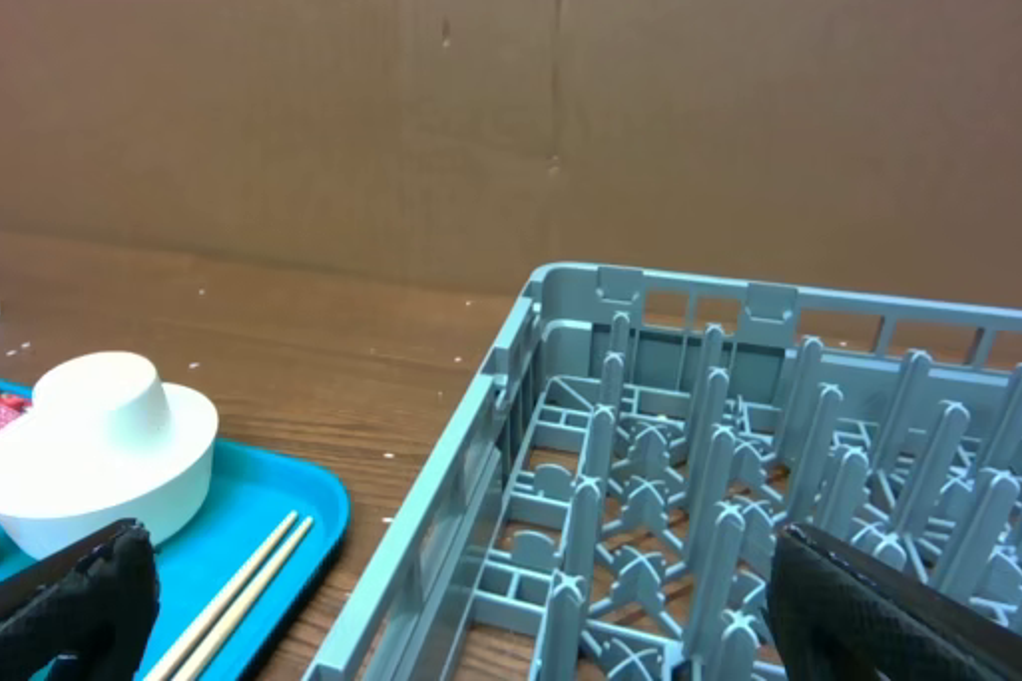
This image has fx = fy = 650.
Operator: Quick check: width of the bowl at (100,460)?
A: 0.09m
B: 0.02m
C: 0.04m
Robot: A
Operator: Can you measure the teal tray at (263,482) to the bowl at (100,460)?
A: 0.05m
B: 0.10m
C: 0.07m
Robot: B
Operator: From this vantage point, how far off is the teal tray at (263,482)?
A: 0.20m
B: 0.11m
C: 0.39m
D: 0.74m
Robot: C
